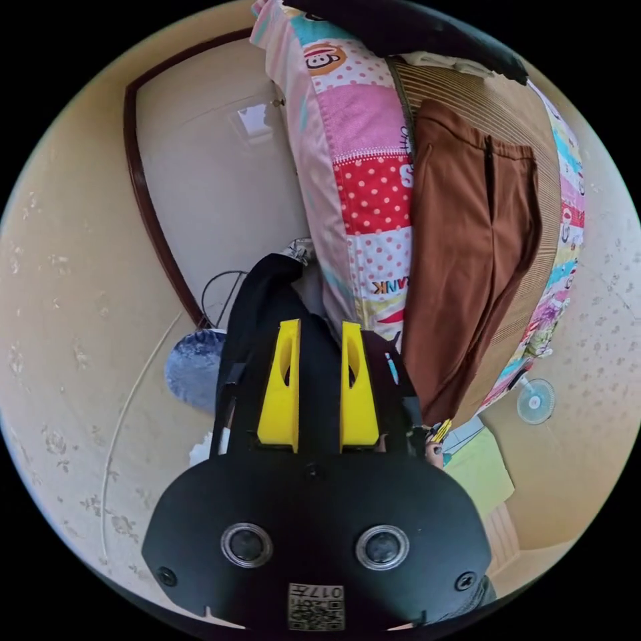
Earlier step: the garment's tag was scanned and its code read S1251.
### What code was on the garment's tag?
The garment's tag code was S1251.

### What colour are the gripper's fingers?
The gripper's fingers are yellow.

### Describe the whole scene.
A fisheye view shows a black gripper with yellow fingers in front of a bed in a room with pale patterned walls. A pair of brown trousers lies on a striped tan surface beside colourful patchwork-print fabric. A small fan and a fluffy blue-grey round object are also in view.

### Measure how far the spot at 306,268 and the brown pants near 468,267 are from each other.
Approximately 71.5cm

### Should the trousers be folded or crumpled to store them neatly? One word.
Folded

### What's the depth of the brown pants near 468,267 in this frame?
Approximately 31.1cm

